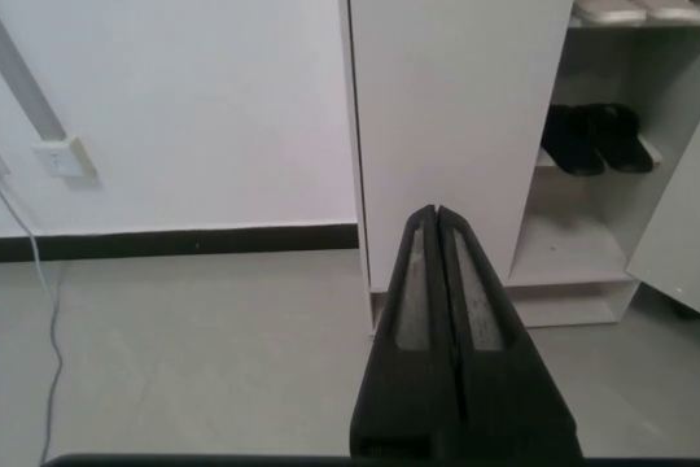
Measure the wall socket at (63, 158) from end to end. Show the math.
Physical span ≈ 7.5 cm
Endpoints: (60, 140), (67, 176)
Span in pixels = √((67 - 60)² + (176 - 140)²) = 37 px
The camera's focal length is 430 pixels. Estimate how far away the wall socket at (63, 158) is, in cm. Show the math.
Distance = focal length × physical span / span in pixels = 430 × 7.5 / 37 = 87.2 cm
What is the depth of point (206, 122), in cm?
82.5
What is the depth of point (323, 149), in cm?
87.9
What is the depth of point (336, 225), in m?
1.000
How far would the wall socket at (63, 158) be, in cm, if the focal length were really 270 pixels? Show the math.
Distance = focal length × physical span / span in pixels = 270 × 7.5 / 37 = 54.7 cm
